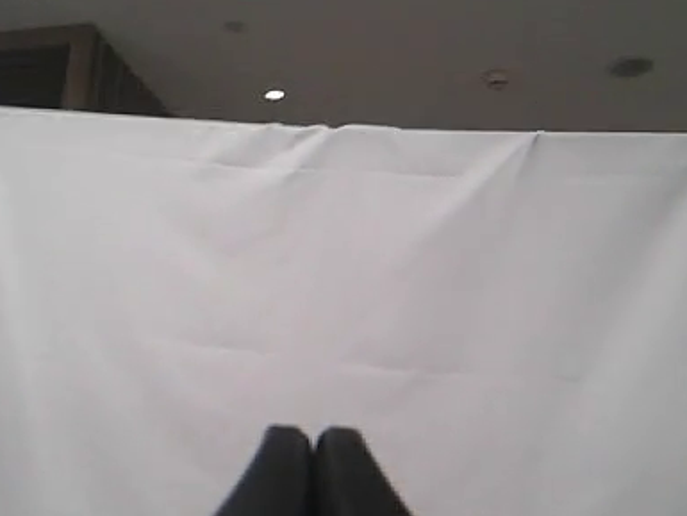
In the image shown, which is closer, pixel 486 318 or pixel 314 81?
pixel 486 318

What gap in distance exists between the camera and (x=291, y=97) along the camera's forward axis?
3.989m

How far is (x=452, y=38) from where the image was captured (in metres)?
3.573

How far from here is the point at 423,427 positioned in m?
1.139

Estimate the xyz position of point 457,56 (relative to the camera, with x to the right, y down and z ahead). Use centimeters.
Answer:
(47.1, -83.7, 370.6)

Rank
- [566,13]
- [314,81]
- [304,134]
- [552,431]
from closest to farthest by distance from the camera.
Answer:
[552,431], [304,134], [566,13], [314,81]

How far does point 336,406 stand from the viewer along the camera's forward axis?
1.159 m

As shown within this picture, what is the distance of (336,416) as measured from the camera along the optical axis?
1157mm

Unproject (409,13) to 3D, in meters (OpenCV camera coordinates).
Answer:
(0.250, -0.934, 3.404)

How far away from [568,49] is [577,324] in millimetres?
2759

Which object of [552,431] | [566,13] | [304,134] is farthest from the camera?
[566,13]

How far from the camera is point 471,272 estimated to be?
1173 millimetres

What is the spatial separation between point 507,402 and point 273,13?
253.5 centimetres

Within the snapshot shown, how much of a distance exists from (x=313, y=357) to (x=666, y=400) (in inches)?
17.36

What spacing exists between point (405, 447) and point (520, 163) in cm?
40.8

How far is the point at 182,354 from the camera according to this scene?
47.07 inches

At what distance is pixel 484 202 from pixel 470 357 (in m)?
0.209

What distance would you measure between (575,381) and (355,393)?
0.910 feet

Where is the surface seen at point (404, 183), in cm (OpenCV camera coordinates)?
(8.3, -10.3, 121.9)

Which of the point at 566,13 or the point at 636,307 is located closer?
the point at 636,307

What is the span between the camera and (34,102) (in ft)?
10.118

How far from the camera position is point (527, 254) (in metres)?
1.171

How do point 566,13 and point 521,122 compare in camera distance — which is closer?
point 566,13
